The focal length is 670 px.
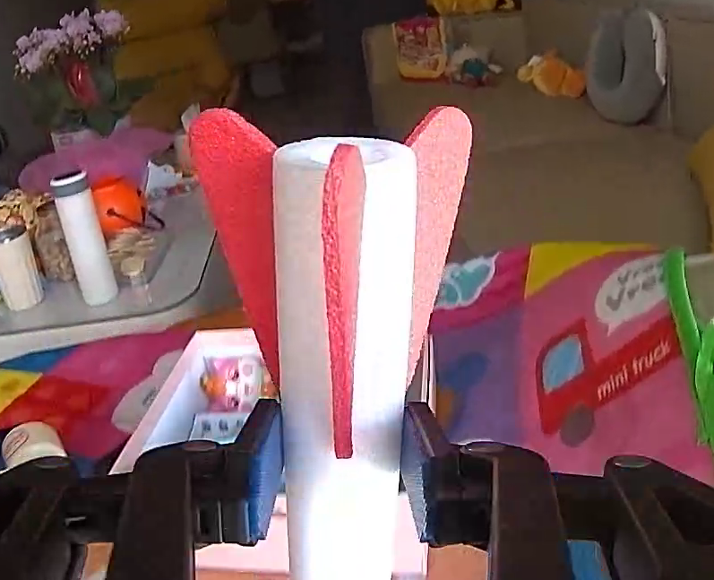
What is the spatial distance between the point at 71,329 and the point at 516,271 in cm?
76.3

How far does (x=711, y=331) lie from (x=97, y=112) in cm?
181.3

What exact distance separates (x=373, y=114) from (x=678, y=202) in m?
1.695

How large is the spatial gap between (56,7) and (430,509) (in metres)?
5.365

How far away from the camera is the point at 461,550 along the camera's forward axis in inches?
15.49

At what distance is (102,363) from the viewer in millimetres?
663

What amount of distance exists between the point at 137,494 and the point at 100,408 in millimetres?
561

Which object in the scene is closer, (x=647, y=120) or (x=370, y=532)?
(x=370, y=532)

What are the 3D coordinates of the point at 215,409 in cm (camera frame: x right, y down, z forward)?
(-11.7, 9.9, 54.1)

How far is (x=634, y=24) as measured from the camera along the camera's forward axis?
142.3 cm

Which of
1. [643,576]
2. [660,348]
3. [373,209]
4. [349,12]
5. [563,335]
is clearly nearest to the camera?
[643,576]

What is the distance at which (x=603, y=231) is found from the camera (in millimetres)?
974

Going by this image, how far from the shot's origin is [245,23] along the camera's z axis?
13.614 feet

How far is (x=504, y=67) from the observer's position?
2244 mm

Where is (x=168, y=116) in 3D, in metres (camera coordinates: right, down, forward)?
(-0.728, -0.666, 2.460)

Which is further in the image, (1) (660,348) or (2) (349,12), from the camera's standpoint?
(2) (349,12)

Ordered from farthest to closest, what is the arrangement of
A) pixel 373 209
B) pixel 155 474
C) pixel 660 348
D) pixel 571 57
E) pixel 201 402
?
pixel 571 57 > pixel 201 402 > pixel 660 348 > pixel 373 209 > pixel 155 474

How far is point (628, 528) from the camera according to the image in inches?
2.95

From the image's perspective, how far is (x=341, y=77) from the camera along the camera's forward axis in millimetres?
2707

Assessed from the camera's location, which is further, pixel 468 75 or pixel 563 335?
pixel 468 75

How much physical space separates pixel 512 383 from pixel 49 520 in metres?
0.454

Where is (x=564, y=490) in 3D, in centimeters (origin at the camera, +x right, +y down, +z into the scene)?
(3.0, 2.9, 8.9)

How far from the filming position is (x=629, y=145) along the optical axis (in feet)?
4.515
